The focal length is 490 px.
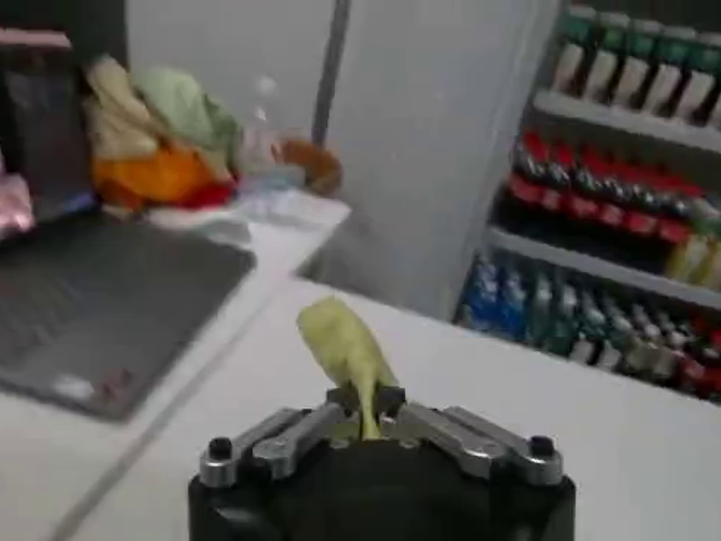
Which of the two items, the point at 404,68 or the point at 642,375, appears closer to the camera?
the point at 642,375

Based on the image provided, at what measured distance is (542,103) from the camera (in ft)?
3.85

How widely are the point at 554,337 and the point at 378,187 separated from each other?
2.905ft

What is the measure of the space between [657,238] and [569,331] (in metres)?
0.32

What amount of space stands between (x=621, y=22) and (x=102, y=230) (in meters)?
1.20

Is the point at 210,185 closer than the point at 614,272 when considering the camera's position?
Yes

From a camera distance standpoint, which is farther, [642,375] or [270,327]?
[642,375]

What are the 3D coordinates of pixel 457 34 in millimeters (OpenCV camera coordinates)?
(330, -807, 1682)

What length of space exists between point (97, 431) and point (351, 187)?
1.66 metres

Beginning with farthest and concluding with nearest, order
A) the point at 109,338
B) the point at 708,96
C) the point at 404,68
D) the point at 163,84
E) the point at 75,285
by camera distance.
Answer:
the point at 404,68 → the point at 708,96 → the point at 163,84 → the point at 75,285 → the point at 109,338

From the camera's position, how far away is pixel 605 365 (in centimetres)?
137.6

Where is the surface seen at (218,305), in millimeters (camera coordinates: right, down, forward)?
(-164, 40, 549)

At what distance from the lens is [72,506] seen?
299 mm

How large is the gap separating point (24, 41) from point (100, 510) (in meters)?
0.54

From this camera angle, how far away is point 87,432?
0.35 metres

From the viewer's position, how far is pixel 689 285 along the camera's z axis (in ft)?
4.13

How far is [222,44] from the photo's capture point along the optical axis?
73.69 inches

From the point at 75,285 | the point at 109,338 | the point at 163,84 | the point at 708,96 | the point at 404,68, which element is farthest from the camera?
the point at 404,68

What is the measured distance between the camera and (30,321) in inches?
17.10

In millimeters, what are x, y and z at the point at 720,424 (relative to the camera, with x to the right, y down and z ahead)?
(415, 177, 575)

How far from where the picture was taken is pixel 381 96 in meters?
1.81

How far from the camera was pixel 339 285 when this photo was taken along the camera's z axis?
2.11 metres

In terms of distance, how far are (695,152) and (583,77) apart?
545 mm
